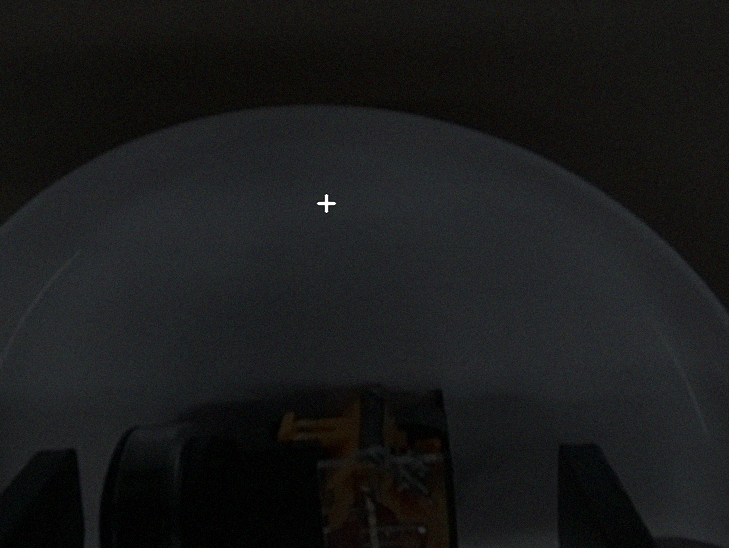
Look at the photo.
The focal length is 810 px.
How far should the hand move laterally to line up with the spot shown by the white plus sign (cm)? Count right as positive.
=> 0.2
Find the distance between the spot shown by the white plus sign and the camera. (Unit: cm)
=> 16.1
